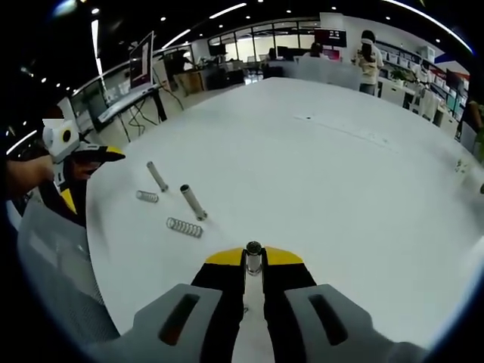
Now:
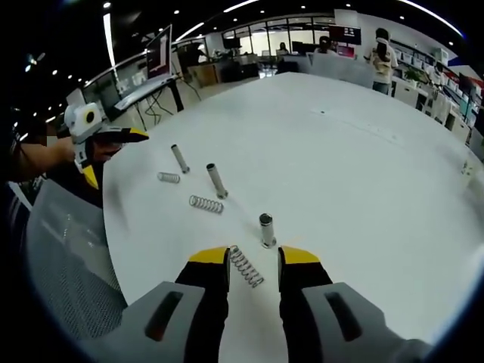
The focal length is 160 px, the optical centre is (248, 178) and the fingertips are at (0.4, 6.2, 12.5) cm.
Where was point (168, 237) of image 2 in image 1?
[148, 261]
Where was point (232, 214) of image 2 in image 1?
[212, 237]
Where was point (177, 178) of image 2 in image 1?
[155, 197]
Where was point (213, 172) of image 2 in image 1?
[188, 193]
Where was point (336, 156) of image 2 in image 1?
[325, 165]
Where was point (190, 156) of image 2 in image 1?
[167, 173]
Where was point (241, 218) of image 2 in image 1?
[223, 242]
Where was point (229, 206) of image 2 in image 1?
[209, 229]
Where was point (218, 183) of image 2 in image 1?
[195, 204]
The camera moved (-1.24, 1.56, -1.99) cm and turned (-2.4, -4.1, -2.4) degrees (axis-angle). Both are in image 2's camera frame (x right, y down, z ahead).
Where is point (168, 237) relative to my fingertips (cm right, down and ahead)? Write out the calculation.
Match in image 1: (148, 261)
Lens distortion: too large to triangulate
Depth by eye ≈ 19.2 cm
Right of the camera ≈ -11.1 cm
Down from the camera ≈ 8.1 cm
Offset = (right, down, depth) - fingertips = (-11.1, 8.1, 19.2) - (0.4, 6.2, 12.5) = (-11.5, 1.9, 6.7) cm
Would the fingertips close on that exact spot? no
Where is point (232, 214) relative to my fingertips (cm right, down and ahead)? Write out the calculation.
Match in image 1: (212, 237)
Lens distortion: too large to triangulate
Depth by eye ≈ 20.8 cm
Right of the camera = (x - centre x) × depth / focal length = (232 - 248) × 20.8 / 160 = -2.1 cm
Down from the camera = (y - centre y) × depth / focal length = (214 - 178) × 20.8 / 160 = 4.7 cm
Offset = (right, down, depth) - fingertips = (-2.1, 4.7, 20.8) - (0.4, 6.2, 12.5) = (-2.5, -1.5, 8.3) cm
Would the fingertips close on that exact spot? no
